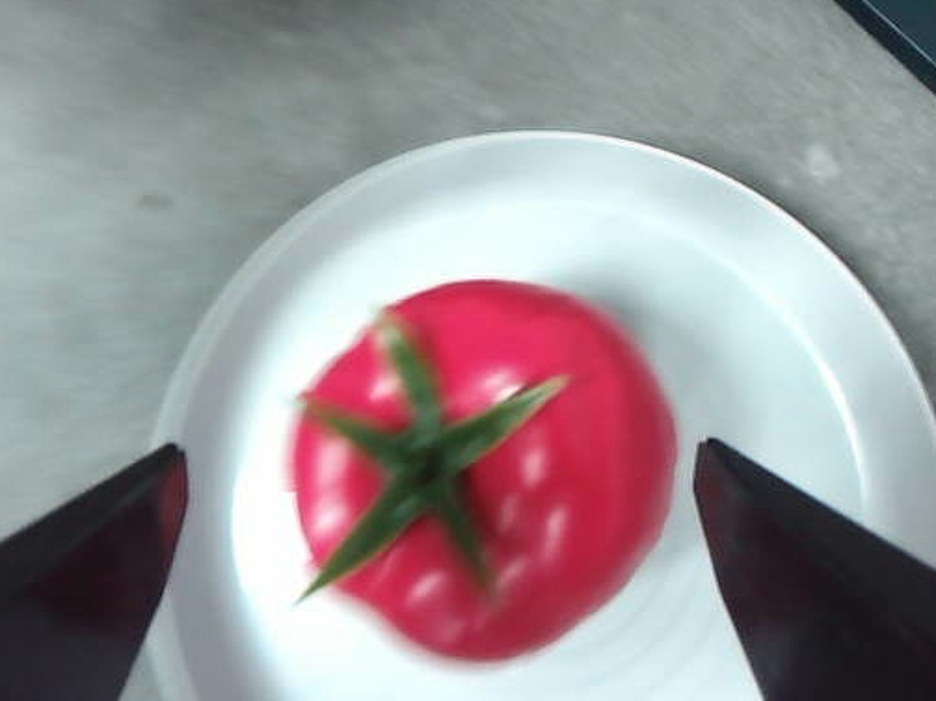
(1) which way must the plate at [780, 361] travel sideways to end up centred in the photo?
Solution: left
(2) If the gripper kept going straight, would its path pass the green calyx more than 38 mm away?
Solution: no
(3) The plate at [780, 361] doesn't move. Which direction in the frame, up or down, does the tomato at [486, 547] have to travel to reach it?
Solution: up
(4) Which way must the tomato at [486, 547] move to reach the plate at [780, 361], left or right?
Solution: right
